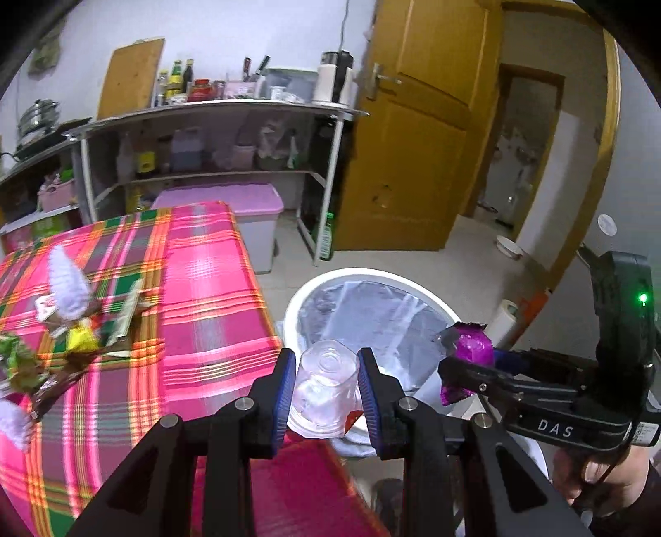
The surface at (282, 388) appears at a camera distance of 8.7 cm.
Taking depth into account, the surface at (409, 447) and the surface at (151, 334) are 22.4 cm apart.
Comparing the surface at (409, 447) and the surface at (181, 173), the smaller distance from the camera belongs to the surface at (409, 447).
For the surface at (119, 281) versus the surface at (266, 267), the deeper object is the surface at (266, 267).
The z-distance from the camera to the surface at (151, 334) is 18.8 cm.
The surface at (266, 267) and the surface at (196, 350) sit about 91.6 cm from each other.
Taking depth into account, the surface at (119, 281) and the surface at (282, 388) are 27.6 cm apart.
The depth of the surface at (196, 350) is 18.9 cm.
